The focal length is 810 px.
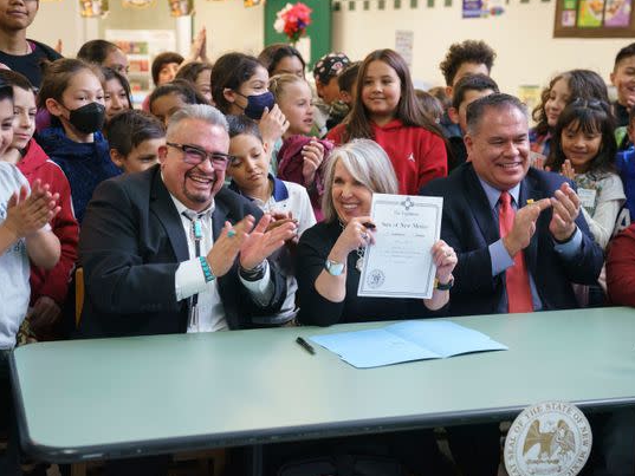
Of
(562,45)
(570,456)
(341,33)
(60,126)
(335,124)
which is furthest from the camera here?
(341,33)

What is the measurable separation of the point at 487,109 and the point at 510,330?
0.92 meters

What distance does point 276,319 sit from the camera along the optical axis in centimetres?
291

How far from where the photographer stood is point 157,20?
31.3 feet

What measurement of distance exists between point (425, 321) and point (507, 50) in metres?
5.15

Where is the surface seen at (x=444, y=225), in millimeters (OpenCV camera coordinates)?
(475, -49, 3021)

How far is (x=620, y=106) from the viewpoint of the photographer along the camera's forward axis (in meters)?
4.88

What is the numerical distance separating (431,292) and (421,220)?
0.24m

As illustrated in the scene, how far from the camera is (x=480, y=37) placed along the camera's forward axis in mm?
7361

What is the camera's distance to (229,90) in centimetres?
398

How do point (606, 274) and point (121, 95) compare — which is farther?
point (121, 95)

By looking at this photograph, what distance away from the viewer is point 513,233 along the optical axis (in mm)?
2830

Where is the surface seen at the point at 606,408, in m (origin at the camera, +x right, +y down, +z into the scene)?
(0.72, 0.42, 1.99)

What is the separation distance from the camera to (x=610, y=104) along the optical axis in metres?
4.62

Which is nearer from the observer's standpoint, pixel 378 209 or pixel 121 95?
pixel 378 209

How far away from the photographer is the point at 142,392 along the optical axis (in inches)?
76.9

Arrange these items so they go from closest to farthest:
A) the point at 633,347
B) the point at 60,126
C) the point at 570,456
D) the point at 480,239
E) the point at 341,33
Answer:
the point at 570,456, the point at 633,347, the point at 480,239, the point at 60,126, the point at 341,33

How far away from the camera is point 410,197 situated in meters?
2.51

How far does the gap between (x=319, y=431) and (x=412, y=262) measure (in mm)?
886

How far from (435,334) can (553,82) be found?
2576 mm

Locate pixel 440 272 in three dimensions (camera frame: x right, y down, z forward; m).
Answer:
(0.40, 0.11, 2.61)

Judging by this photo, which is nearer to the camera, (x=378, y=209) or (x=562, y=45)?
(x=378, y=209)

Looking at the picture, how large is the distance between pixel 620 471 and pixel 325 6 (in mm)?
6372
